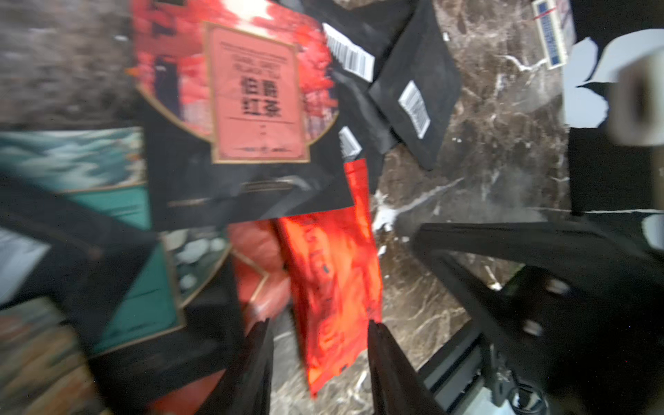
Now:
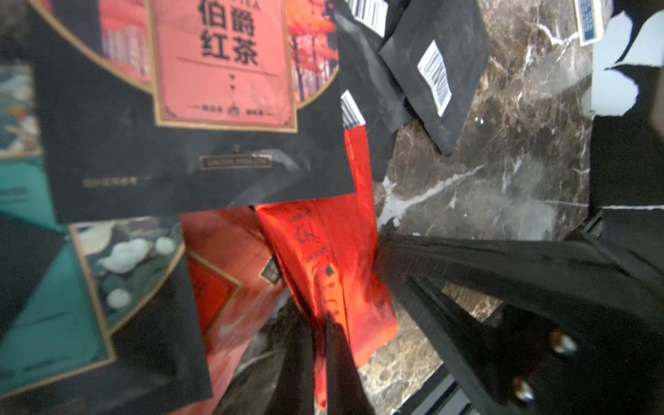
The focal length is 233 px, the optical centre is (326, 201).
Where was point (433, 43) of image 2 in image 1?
[411, 82]
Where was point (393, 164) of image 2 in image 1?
[383, 180]
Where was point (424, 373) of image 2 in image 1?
[419, 361]
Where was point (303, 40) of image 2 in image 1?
[311, 95]
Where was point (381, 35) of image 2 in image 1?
[369, 81]
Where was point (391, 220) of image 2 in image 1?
[383, 226]
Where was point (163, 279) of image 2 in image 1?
[216, 268]
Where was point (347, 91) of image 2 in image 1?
[344, 127]
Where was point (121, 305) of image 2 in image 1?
[189, 286]
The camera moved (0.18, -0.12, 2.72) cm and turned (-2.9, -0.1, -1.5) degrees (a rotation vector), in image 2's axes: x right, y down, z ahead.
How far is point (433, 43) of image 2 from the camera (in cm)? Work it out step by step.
Match in image 1: (411, 82)
Lens distortion: small, but non-square pixels can throw off triangulation
Estimated depth ≈ 12.1 cm
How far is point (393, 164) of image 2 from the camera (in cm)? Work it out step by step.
Match in image 1: (383, 180)
Lens distortion: small
With the camera's turn undone = (383, 180) rotated by (2.9, 0.1, 1.5) degrees = (384, 170)
Parallax in x = 384 − 393 = -9 px, too small to triangulate
Estimated depth ≈ 12.3 cm
